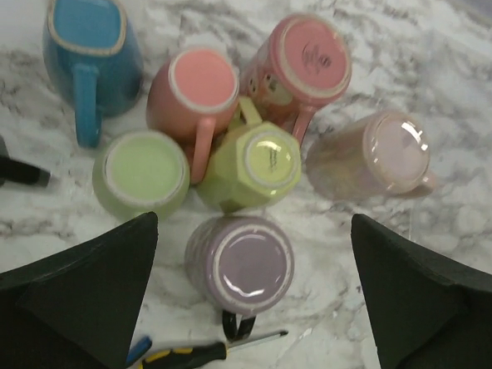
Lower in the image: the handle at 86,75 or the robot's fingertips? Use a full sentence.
In the image, the robot's fingertips appear lower than the handle at 86,75.

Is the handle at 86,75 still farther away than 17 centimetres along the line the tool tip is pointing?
No.

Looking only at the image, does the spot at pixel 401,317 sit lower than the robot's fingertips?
Yes.

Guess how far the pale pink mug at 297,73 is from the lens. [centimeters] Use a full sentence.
The distance from the camera to the pale pink mug at 297,73 is 28.2 centimetres.

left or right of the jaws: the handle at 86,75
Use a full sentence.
To line up with the handle at 86,75, the gripper must shift left.

